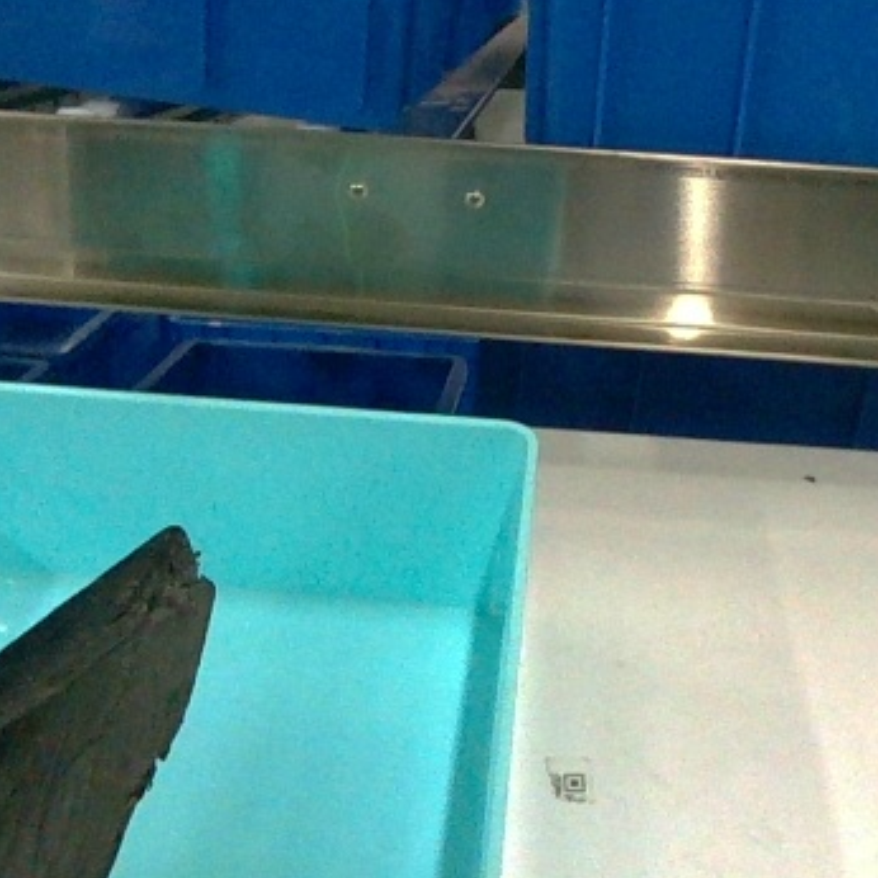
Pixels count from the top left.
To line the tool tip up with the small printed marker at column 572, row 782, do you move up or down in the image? down
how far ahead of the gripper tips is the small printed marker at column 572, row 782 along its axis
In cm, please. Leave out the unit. 17.0
